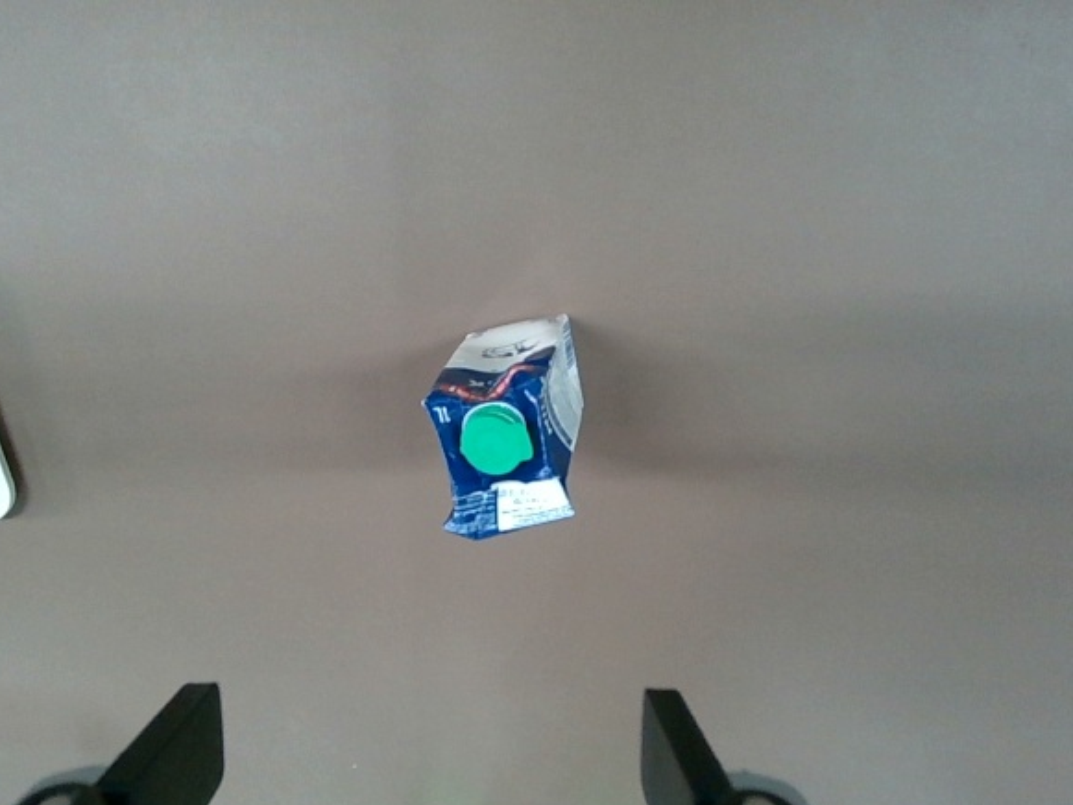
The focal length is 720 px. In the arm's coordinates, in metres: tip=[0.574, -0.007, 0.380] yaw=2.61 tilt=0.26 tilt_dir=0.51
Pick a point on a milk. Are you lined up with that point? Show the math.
Milk: pixel (508, 449)
Spot straight below the gripper: (515, 427)
Offset right in the picture ≈ -0.004 m
Offset up in the picture ≈ -0.011 m
Picture right, in the arm's axes = (cos(yaw), sin(yaw)) = (cos(2.61), sin(2.61)) = (-0.862, 0.507)
Picture up, in the arm's axes = (-sin(yaw), cos(yaw)) = (-0.507, -0.862)
Move = offset right * picture right + offset up * picture up = -0.004 * (-0.862, 0.507) + (-0.011) * (-0.507, -0.862) = (0.009, 0.007) m
New position = tip + move = (0.574, -0.007) + (0.009, 0.007) = (0.583, 0.000) m
Distance to move = sqrt(0.009^2 + 0.007^2) = 0.011 m
Lined up (within 0.02 m)? 0.011 < 0.02, so yes
